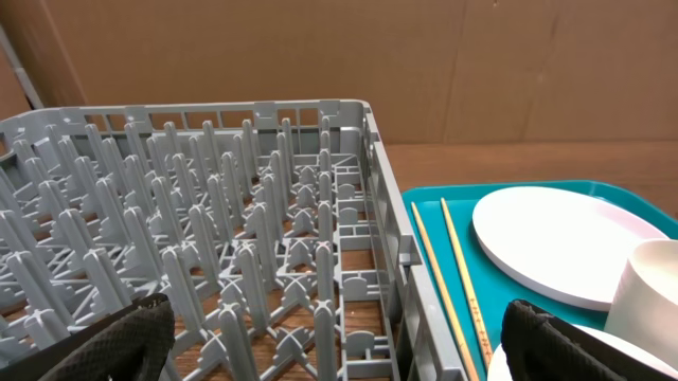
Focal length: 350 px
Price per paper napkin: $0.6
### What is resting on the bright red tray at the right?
The tray is actually teal, and it holds white dishes and a pair of wooden sticks.

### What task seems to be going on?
Loading tableware into a dish rack

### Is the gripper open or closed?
The gripper is open, with its two dark fingers wide apart.

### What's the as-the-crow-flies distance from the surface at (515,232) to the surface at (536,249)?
1.2 inches

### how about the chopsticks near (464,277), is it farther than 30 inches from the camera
no

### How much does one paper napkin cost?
One paper napkin costs $0.6.

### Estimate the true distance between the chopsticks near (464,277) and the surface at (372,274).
3.4 inches

